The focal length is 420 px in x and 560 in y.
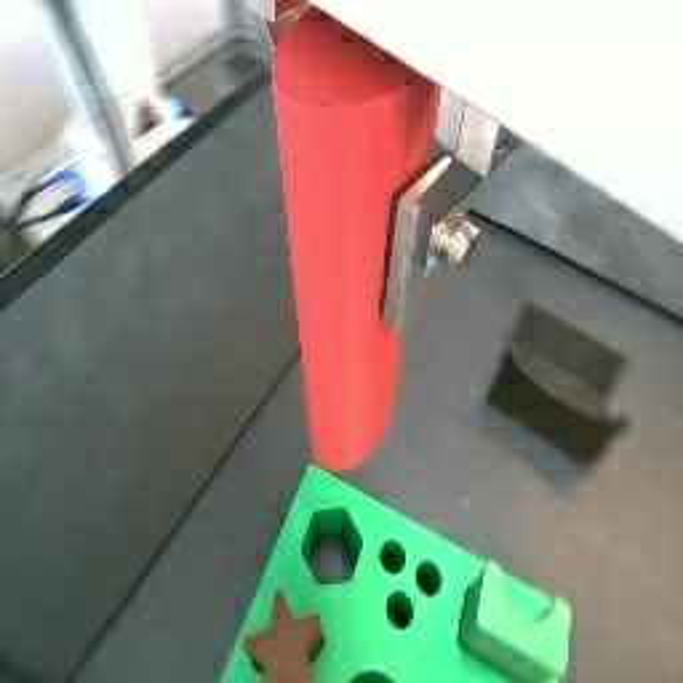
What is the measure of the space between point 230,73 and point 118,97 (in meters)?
0.416

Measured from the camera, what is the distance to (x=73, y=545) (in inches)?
13.97

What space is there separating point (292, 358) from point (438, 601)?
26.0 cm

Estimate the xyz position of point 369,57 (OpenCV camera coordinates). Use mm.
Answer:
(9, -53, 102)

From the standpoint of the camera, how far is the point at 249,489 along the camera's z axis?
435 millimetres

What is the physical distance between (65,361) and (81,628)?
174 millimetres

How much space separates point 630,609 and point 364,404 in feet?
1.204

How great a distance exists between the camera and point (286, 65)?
105 mm

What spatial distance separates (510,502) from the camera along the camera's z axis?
0.426 metres

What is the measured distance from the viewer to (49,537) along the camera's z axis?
0.344 meters

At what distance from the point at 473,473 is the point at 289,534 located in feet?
0.669

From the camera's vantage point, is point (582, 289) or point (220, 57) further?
point (220, 57)

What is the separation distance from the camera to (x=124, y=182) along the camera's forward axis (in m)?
0.426

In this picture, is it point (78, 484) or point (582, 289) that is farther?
point (582, 289)

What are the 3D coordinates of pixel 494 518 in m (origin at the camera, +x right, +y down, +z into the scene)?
(0.163, 0.132, 0.418)

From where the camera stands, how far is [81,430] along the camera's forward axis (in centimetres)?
36.2

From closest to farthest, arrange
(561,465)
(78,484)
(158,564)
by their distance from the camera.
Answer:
(78,484) → (158,564) → (561,465)

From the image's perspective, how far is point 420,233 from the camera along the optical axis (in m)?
0.115

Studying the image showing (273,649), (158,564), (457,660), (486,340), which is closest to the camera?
(273,649)

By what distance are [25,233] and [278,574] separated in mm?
548

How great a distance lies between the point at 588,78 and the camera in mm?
62

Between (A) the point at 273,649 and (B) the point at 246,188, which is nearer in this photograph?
(A) the point at 273,649

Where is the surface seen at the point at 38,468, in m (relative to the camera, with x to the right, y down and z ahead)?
(-0.244, 0.077, 0.342)
